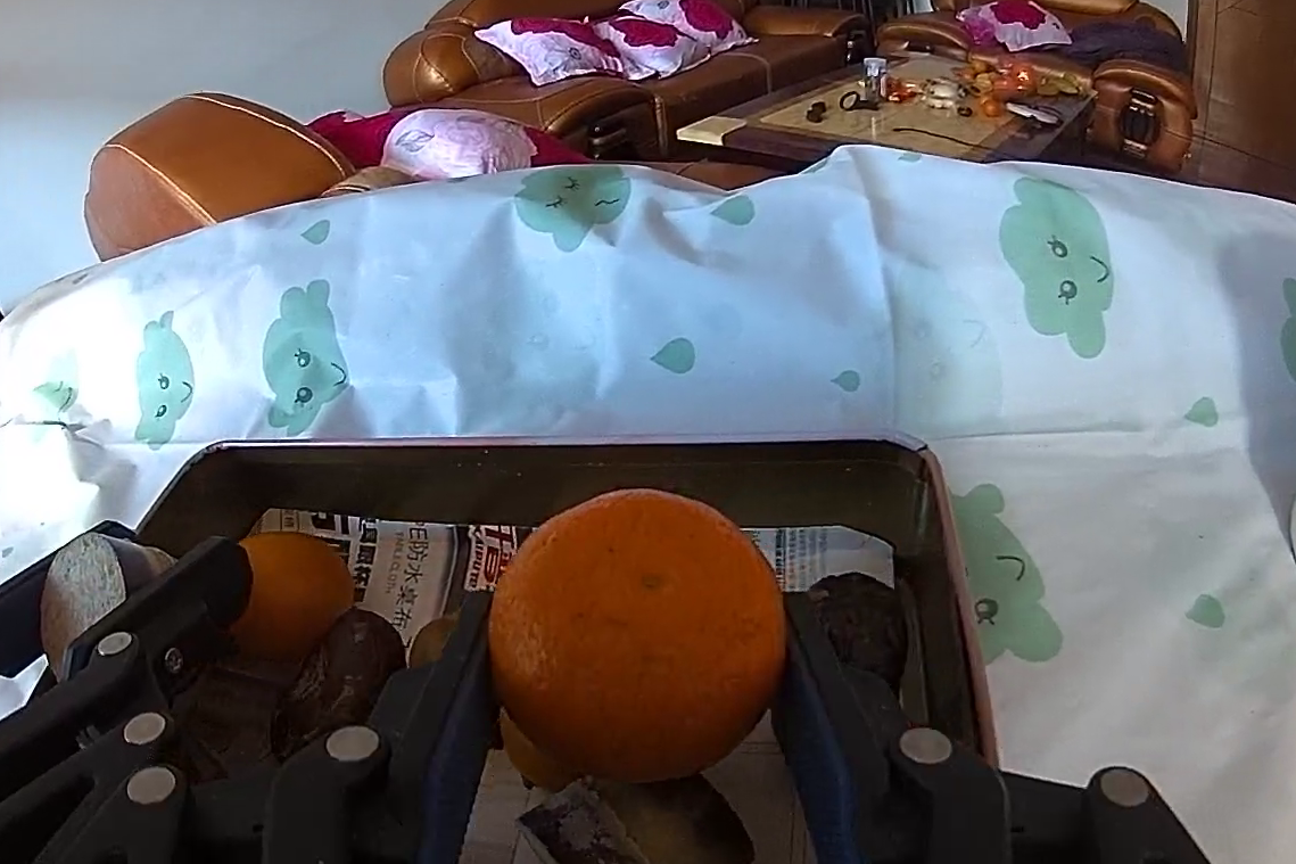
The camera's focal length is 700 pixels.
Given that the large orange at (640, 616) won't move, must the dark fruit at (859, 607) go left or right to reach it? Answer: left
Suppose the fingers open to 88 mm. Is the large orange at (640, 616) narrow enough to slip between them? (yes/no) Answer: yes
